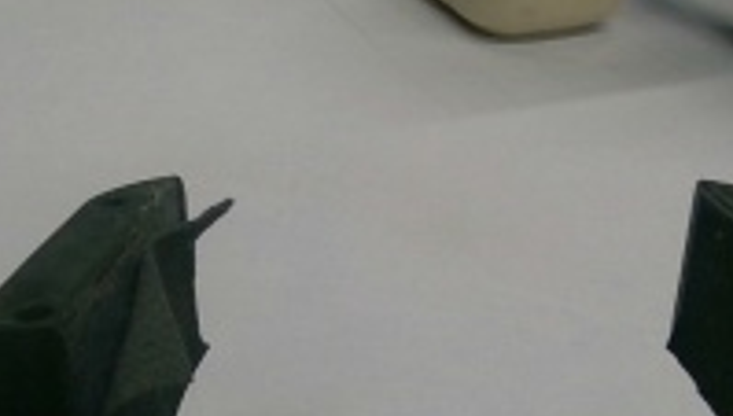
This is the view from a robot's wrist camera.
Q: What's the distance from my viewpoint to the surface at 57,163? No need to be exact.
A: Around 246 millimetres.
Q: Give the depth of the surface at 731,86 relative to the camera. No need to be exact.
A: Around 348 millimetres.
Q: How distant is the surface at 57,163 from the surface at 720,23? No need to be exact.
A: Around 324 millimetres.
